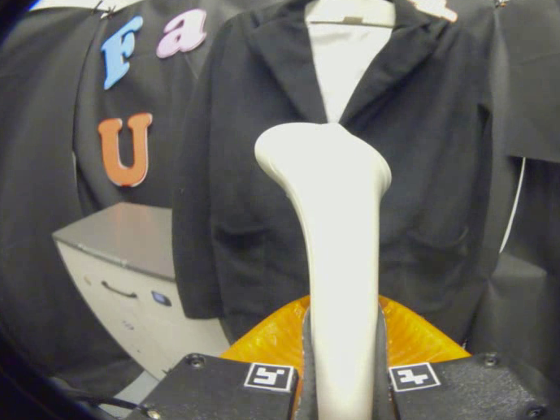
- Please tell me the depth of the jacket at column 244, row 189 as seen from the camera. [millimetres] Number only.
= 324
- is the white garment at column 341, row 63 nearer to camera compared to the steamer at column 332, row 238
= No.
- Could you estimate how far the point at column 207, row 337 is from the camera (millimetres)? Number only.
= 464
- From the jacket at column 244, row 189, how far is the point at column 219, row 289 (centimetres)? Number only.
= 18.3
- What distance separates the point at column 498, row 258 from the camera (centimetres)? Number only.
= 70.0
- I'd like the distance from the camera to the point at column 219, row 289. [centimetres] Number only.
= 37.9
